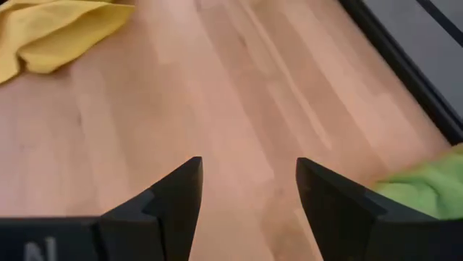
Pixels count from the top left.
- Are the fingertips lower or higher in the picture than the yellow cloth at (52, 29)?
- Lower
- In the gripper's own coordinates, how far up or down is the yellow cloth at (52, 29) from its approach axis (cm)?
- Up: 7.5 cm
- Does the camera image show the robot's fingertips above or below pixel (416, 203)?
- Above
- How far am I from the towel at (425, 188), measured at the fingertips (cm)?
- 24.9 cm
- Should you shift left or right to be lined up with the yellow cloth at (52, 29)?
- Left
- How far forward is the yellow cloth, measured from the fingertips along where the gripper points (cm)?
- 31.6 cm
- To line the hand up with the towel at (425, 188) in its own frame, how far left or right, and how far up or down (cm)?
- Right: 19.9 cm; down: 9.1 cm
